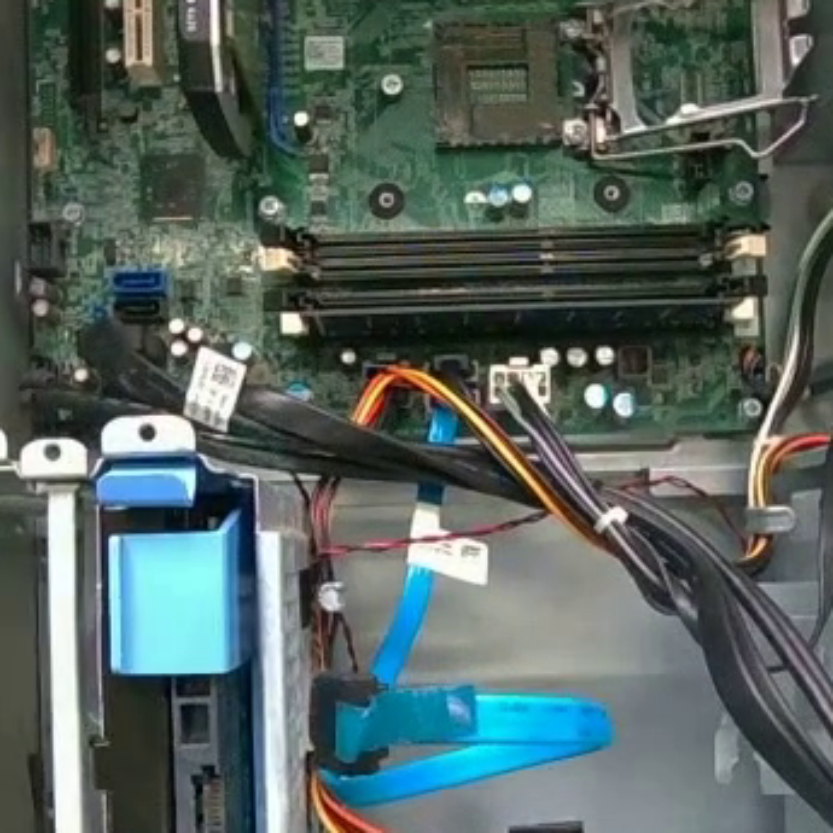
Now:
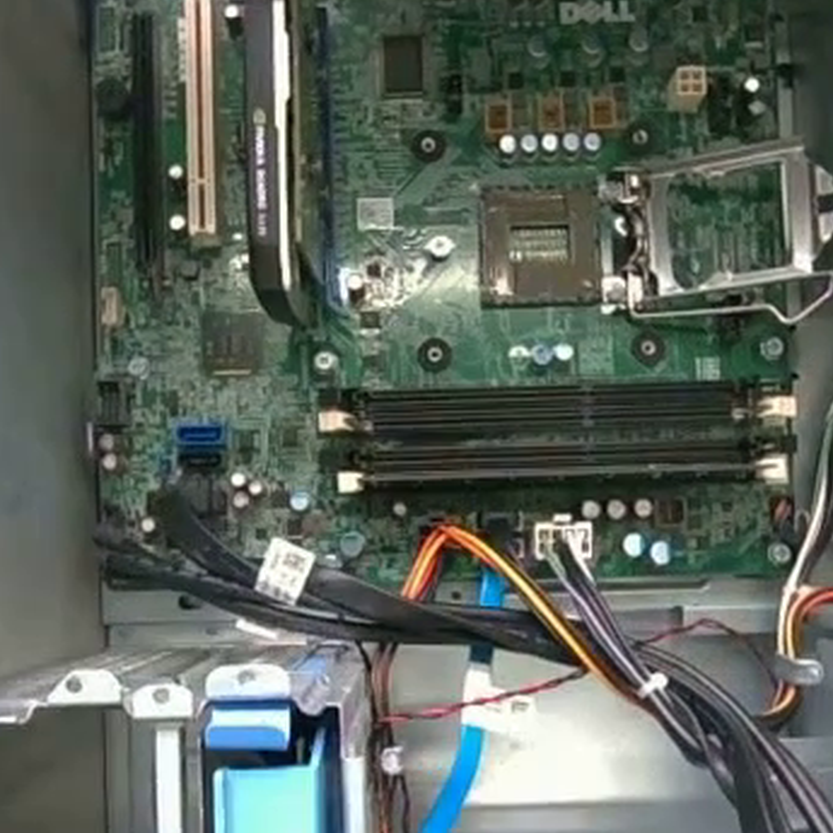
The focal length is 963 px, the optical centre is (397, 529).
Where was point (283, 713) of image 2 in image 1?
[187, 471]
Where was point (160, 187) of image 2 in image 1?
[96, 20]
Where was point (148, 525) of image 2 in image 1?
[81, 374]
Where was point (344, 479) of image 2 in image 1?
[287, 319]
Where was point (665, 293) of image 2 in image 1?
[628, 131]
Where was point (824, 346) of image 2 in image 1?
[796, 199]
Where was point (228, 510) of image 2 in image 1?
[165, 360]
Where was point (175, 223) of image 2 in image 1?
[110, 56]
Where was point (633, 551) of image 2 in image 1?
[596, 403]
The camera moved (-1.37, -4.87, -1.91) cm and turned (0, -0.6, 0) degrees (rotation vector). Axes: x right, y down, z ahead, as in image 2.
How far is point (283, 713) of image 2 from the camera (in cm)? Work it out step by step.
Same point in image 1: (187, 471)
Lens distortion: small
With the camera's turn undone = (187, 471) rotated by (0, 0.6, 0) degrees = (198, 471)
Parallax in y = 471 - 713 = -242 px
Pixels from centre = 471 - 529 = -58 px
Depth = (focal length × move down - pixels from centre × move ahead) / parallax = (963 × (-4.87) - (-58) × (-1.91)) / (-242) = (-4689.81 - 110.78) / (-242) = -4800.59 / (-242) = 19.8 cm
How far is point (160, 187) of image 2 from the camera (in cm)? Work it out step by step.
Same point in image 1: (96, 20)
Lens distortion: small
With the camera's turn undone = (96, 20) rotated by (0, 0.6, 0) degrees = (107, 22)
Parallax in y = 22 - 187 = -165 px
Pixels from centre = 22 - 529 = -507 px
Depth = (focal length × move down - pixels from centre × move ahead) / parallax = (963 × (-4.87) - (-507) × (-1.91)) / (-165) = (-4689.81 - 968.37) / (-165) = -5658.18 / (-165) = 34.3 cm
